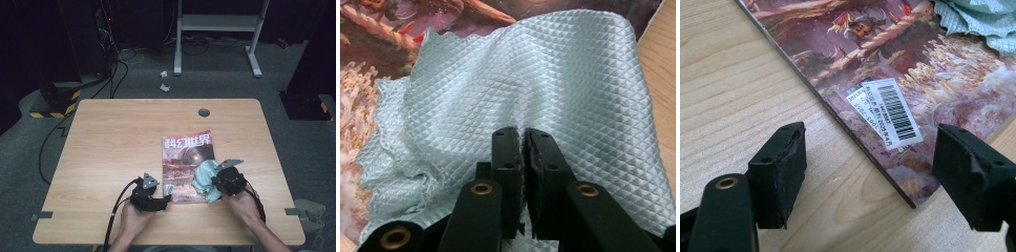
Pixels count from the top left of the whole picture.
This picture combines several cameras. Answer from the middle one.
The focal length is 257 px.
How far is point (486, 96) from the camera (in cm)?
10.1
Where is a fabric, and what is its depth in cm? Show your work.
Pixel: (532, 88)
Edge pixels: (379, 128), (652, 121)
Size in the image = √((652 − 379)² + (128 − 121)²) = 273 px
True size ≈ 10.2 cm
Depth = focal length × true size ÷ size in the image = 257 × 10.2 ÷ 273 = 9.6 cm
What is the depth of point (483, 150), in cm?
9.8
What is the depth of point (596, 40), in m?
0.099
